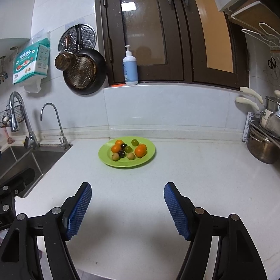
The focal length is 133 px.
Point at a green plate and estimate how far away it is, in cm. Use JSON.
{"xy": [147, 158], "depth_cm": 44.8}
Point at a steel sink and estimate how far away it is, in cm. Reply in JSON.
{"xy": [24, 159], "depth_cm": 58.7}
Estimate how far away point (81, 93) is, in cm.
55.1
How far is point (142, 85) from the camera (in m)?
0.51
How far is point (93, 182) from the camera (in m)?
0.39
